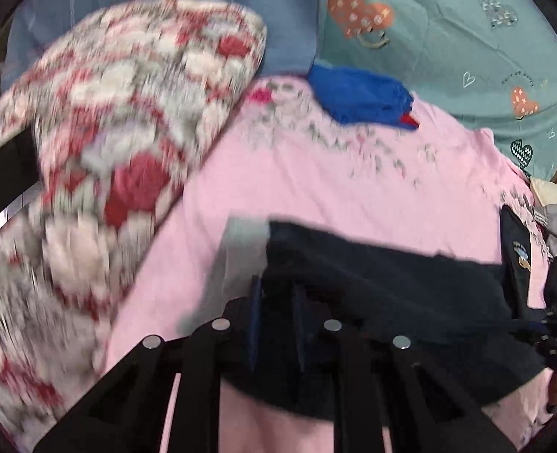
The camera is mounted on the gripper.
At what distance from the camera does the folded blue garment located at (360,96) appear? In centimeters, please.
About 33.6 cm from the camera.
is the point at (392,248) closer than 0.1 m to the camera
no
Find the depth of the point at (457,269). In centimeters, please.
Estimated at 20.2 cm.
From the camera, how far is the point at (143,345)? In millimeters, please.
Around 62 mm.
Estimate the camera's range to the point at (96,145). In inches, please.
Close to 5.3 in.
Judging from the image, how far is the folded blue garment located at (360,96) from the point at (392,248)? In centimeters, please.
approx 27.7 cm
